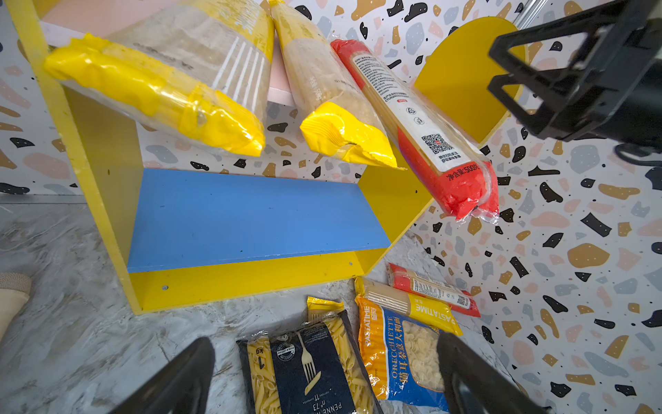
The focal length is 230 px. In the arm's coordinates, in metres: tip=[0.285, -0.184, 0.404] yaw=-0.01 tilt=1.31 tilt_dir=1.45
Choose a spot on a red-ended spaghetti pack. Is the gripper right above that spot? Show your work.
Red-ended spaghetti pack: pixel (449, 166)
Spot straight below the gripper: below the image
Gap right in the image ≈ 0.107 m
Gap up in the image ≈ 0.144 m
Image right, in the arm's axes = (cos(yaw), sin(yaw)) = (cos(-0.01), sin(-0.01)) = (1.000, -0.010)
Image up, in the arm's axes = (-sin(yaw), cos(yaw)) = (0.010, 1.000)
Move = gap right × image right + gap up × image up = 0.107 × (1.000, -0.010) + 0.144 × (0.010, 1.000) = (0.108, 0.143) m
Goal = tip + move = (0.285, -0.184) + (0.108, 0.143) = (0.393, -0.041) m
Distance to move = √(0.108² + 0.143²) = 0.179 m
Lined up (within 0.02 m)? 0.179 ≥ 0.02, so no
